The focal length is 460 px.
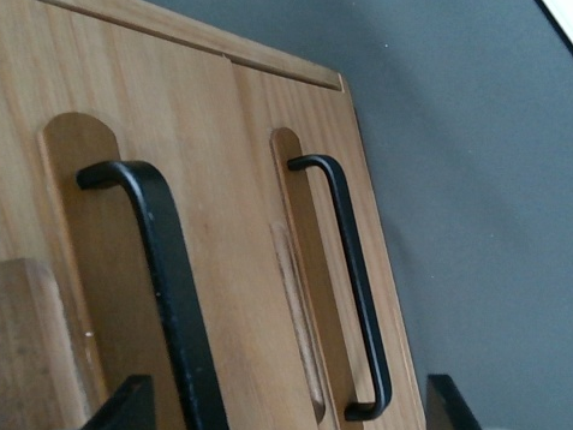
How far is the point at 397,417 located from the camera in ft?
1.141

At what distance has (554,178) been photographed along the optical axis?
32.7 centimetres

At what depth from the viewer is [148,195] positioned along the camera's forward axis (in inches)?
5.86

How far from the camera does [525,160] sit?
1.104ft

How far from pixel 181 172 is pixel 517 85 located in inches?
10.31

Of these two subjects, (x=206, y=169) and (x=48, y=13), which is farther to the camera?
(x=206, y=169)

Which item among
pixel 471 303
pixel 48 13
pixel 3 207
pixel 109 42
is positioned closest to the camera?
pixel 3 207

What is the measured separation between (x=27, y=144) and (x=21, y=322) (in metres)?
0.056

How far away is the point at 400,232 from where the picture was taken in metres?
0.395

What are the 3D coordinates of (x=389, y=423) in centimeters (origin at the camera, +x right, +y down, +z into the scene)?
(7.7, 15.5, 33.5)

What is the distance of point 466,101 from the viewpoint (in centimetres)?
35.4

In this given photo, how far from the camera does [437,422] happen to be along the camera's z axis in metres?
0.121

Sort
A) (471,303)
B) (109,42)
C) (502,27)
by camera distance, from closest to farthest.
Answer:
(109,42) < (502,27) < (471,303)

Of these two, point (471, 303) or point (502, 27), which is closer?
point (502, 27)

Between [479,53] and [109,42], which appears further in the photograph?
[479,53]

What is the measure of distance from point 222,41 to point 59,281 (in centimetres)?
16.8

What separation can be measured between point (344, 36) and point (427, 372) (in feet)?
0.995

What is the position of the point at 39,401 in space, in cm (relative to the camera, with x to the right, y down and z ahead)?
(-7.5, 5.7, 14.4)

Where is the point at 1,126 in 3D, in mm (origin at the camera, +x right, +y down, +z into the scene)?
(-88, -27, 148)

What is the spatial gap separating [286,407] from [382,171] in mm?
227

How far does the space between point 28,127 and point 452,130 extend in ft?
0.991

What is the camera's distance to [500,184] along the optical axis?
348mm

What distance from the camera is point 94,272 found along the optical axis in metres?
0.159
